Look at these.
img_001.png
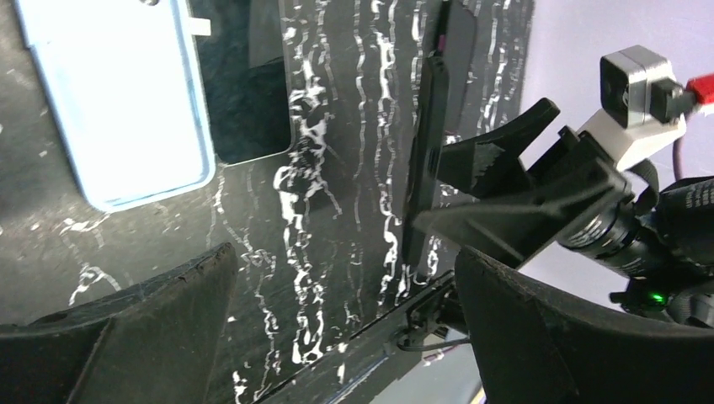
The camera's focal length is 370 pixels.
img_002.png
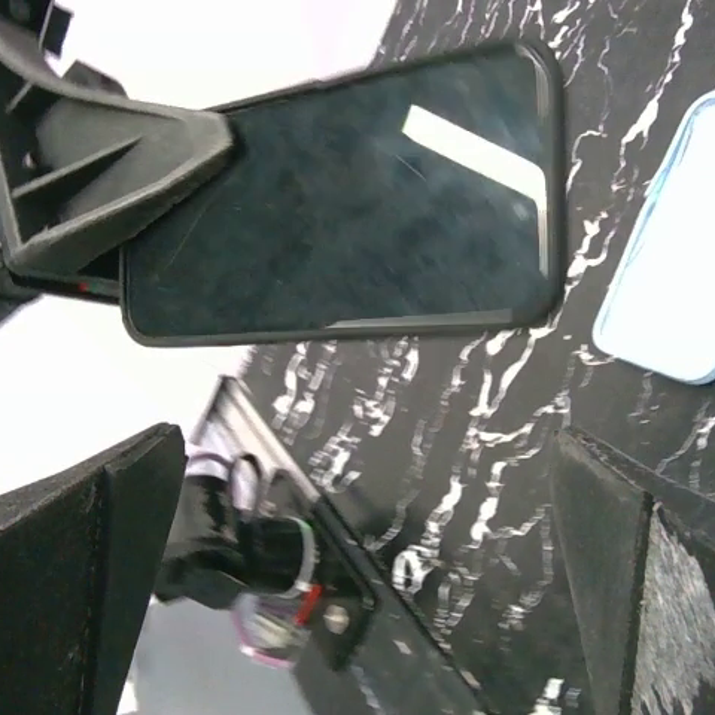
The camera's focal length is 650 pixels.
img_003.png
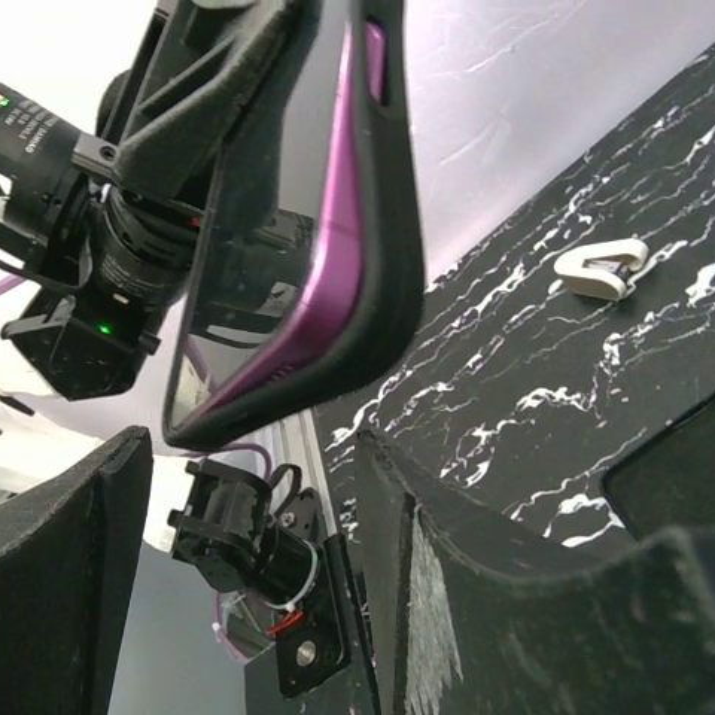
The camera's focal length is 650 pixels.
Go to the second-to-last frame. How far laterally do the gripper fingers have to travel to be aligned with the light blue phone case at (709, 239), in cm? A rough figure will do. 17 cm to the right.
